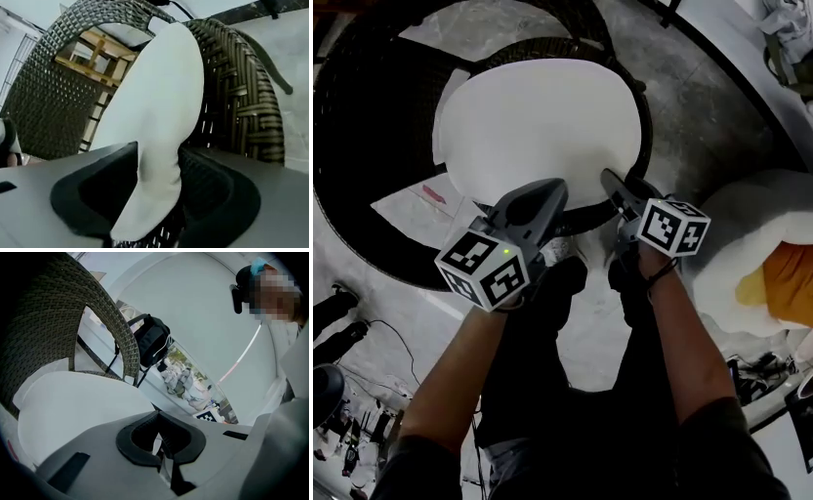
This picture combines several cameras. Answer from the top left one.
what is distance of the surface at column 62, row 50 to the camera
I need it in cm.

Depth: 33.4 centimeters.

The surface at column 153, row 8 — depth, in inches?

It's roughly 8.0 inches from the lens.

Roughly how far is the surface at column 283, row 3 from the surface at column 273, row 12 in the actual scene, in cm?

Looks like 5.4 centimeters.

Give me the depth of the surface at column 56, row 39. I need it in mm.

312 millimeters or so.

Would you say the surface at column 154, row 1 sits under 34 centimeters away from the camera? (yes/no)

No.

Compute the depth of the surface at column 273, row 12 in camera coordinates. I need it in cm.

Its depth is about 33.2 centimeters.

